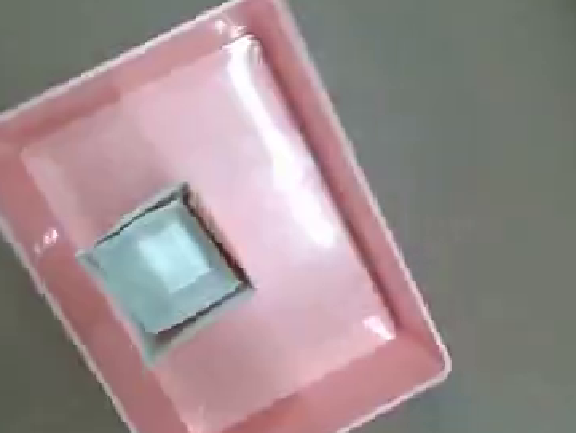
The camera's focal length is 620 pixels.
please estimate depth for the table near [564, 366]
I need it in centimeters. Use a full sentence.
The distance between the camera and the table near [564, 366] comes out to 59.6cm.

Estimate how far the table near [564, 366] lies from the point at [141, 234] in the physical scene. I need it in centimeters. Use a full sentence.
The direct distance between the point at [141, 234] and the table near [564, 366] works out to 44.4cm.

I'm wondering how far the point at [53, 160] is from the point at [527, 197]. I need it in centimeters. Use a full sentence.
In the real scene, the point at [527, 197] and the point at [53, 160] are separated by 42.3cm, point to point.

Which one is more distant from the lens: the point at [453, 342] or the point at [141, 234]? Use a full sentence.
Of the point at [453, 342] and the point at [141, 234], the more distant from the viewpoint is the point at [453, 342].

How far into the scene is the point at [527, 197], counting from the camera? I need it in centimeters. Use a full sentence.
From the lens, the point at [527, 197] is about 57.6cm away.

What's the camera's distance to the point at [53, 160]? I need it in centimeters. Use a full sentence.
Looking through the camera, the point at [53, 160] is about 52.7cm away.

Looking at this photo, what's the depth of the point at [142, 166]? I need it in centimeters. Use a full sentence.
The photo places the point at [142, 166] at a depth of 53.5cm.

